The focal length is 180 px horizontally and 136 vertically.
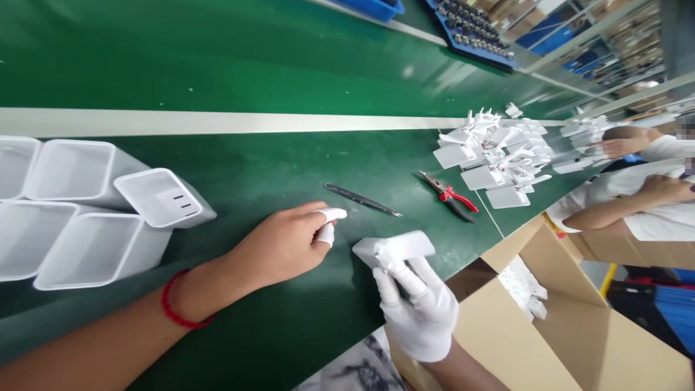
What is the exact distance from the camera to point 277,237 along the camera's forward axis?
6.16 inches

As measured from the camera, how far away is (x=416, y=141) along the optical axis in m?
0.367

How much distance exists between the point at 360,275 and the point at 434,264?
13.8 cm

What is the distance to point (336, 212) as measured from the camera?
0.679ft

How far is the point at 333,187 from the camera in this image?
25.8 centimetres

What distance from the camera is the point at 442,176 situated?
0.369 metres

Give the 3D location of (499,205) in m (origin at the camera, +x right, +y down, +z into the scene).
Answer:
(0.339, 0.029, 0.401)

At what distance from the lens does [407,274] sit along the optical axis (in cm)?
18.6

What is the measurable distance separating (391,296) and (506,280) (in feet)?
2.873

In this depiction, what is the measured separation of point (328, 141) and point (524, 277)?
3.714 feet

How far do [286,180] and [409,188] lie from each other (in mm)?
201

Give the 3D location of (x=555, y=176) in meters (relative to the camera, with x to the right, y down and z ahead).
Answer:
(0.773, -0.092, 0.651)

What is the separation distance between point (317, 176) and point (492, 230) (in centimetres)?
38.0

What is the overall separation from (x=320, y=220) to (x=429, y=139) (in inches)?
13.88

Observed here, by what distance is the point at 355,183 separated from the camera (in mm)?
274

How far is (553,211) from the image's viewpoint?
2.524 ft

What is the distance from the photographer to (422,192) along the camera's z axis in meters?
0.324

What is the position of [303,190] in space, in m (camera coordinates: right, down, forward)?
(-0.057, -0.008, 0.241)
